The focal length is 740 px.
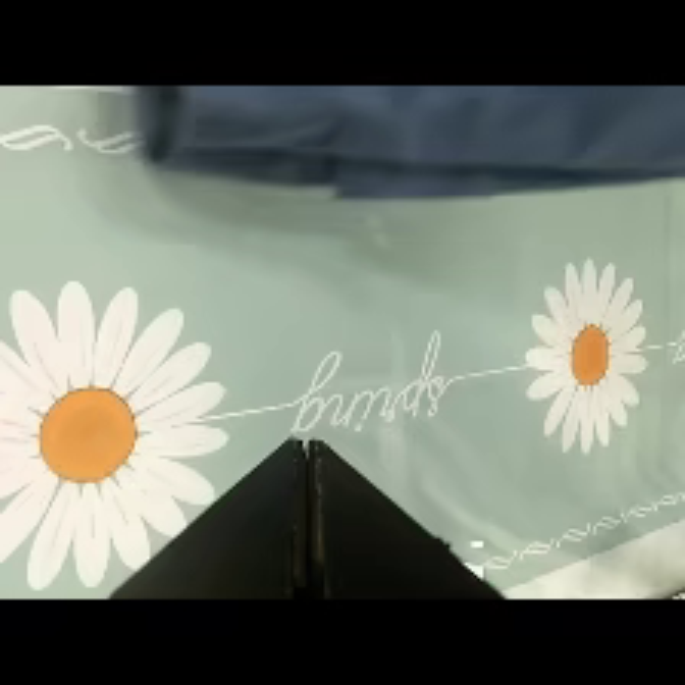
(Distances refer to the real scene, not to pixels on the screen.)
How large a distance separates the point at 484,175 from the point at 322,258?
117 mm

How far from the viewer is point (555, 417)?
0.449 metres

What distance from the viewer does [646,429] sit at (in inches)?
19.94

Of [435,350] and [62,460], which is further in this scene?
[435,350]

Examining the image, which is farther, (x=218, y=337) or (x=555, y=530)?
(x=555, y=530)

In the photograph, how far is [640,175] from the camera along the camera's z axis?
1.570ft

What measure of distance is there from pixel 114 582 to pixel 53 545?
31 mm

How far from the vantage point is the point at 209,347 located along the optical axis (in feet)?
1.029

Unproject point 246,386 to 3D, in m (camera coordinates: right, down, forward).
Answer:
(-0.032, 0.014, 0.325)

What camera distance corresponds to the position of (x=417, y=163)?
0.372 m

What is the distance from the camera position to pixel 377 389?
367mm

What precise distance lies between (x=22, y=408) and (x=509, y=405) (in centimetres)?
26.6

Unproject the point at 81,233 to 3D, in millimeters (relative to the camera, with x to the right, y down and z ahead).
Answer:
(-91, -46, 281)

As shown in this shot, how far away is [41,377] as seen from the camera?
10.86 inches

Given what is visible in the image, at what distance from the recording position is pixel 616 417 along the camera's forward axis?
1.591 feet

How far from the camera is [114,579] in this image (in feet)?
0.975

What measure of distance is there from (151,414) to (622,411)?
329mm

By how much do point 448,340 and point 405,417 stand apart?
4.8 centimetres

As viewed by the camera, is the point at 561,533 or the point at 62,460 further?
the point at 561,533

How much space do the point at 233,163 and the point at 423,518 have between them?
0.684ft

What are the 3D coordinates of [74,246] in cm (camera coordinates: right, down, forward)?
(-9.3, -4.1, 28.0)
